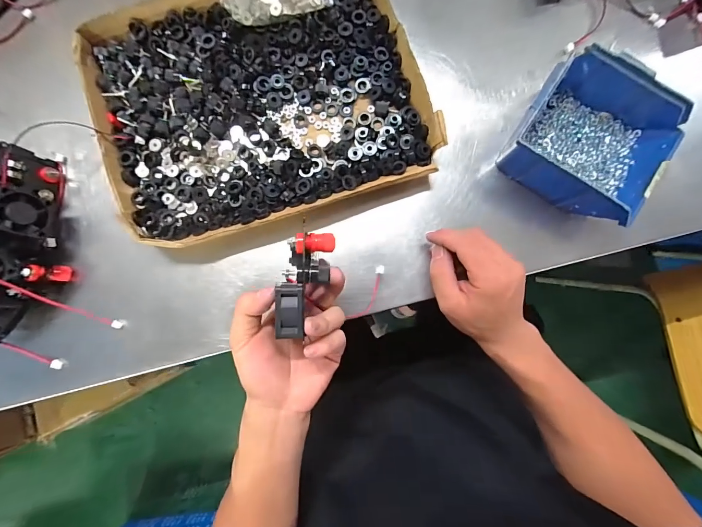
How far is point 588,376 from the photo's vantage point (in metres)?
1.03

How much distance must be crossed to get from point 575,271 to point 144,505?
150.5 cm

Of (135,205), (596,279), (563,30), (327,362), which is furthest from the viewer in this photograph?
(596,279)

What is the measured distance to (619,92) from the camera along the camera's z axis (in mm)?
346

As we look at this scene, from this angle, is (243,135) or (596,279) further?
(596,279)

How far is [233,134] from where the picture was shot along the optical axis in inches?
14.25

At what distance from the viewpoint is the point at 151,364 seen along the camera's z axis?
0.37 m

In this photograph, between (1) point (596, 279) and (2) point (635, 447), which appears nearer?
(2) point (635, 447)

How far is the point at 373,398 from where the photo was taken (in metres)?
0.46

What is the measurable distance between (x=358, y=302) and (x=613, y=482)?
0.874 ft

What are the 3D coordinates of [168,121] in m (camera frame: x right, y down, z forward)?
(-0.187, -0.145, 0.357)

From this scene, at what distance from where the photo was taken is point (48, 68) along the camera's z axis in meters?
0.39

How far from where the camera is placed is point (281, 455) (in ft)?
0.99

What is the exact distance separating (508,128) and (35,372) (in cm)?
55.5

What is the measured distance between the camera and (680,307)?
791 millimetres

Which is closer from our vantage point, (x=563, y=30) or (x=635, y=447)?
(x=635, y=447)

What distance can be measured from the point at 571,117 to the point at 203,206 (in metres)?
0.40

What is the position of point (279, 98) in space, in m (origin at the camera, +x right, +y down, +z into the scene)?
(-0.076, -0.174, 0.366)

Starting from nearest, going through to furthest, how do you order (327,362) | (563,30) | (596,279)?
(327,362) < (563,30) < (596,279)

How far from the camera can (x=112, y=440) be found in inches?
43.43

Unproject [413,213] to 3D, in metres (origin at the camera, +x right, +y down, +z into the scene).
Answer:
(0.069, -0.055, 0.382)

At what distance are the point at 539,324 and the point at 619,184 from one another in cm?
25.6

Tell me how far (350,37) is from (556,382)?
408 mm
